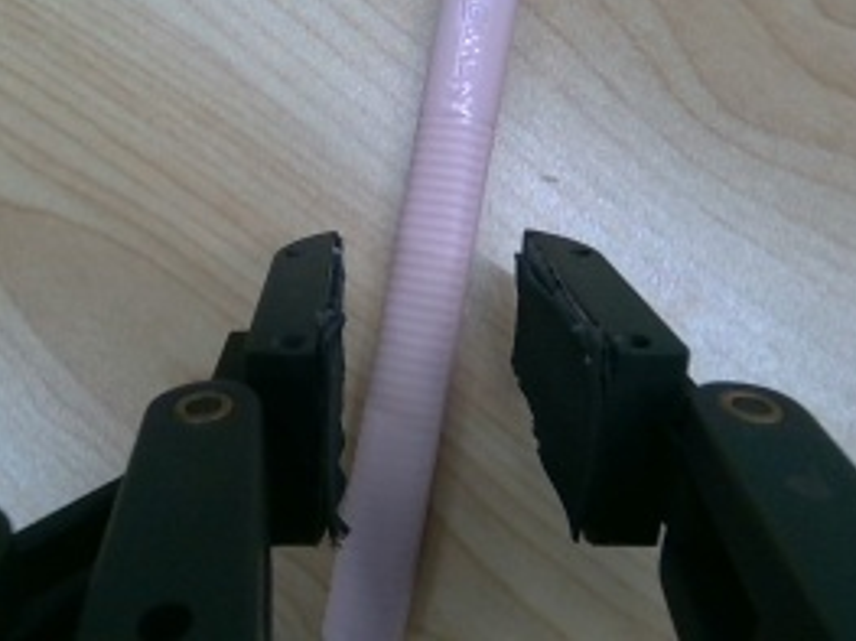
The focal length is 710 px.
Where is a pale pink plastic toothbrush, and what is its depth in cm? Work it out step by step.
Location: (401, 418)
Opposite edges: (398, 245), (469, 257)
Size in the image = sqrt((469 - 398)^2 + (257 - 245)^2) = 72 px
Real size: about 1.2 cm
Depth = focal length * real size / size in the image = 710 * 1.2 / 72 = 11.8 cm
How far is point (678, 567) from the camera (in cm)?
6.9
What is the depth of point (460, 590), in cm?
11.6
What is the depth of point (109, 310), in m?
0.126
